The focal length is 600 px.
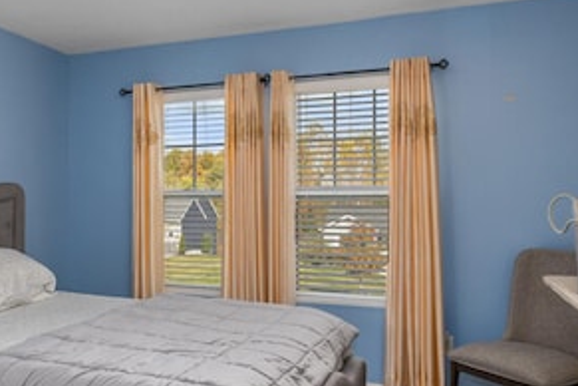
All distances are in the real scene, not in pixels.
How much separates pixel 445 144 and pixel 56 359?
2.82m

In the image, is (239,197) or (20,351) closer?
(20,351)

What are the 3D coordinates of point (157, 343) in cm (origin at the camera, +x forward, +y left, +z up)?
(228, 52, -58)

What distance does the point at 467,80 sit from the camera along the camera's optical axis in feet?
13.1

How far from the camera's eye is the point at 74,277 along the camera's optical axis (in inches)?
180

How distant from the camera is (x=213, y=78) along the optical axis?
14.3 feet

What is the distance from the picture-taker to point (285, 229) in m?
4.14

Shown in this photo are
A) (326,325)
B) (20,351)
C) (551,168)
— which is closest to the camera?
(20,351)

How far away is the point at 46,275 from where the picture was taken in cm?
328

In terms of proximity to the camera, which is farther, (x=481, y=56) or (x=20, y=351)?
(x=481, y=56)

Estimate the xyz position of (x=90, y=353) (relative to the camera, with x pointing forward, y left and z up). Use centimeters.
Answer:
(207, 72, -58)

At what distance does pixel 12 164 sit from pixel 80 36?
1.04 metres

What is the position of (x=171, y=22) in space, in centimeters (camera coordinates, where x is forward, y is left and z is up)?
(399, 80, 113)

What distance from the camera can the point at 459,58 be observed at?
3999 mm

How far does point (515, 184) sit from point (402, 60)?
1009 mm

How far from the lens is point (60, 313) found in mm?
2858

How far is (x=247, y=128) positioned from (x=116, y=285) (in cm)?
160

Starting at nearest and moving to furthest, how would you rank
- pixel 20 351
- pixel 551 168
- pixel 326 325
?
1. pixel 20 351
2. pixel 326 325
3. pixel 551 168

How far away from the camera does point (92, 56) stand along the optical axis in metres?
4.63

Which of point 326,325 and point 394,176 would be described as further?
point 394,176

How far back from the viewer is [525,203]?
3.93 meters

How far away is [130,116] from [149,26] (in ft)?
2.53

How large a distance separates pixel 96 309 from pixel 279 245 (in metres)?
1.46
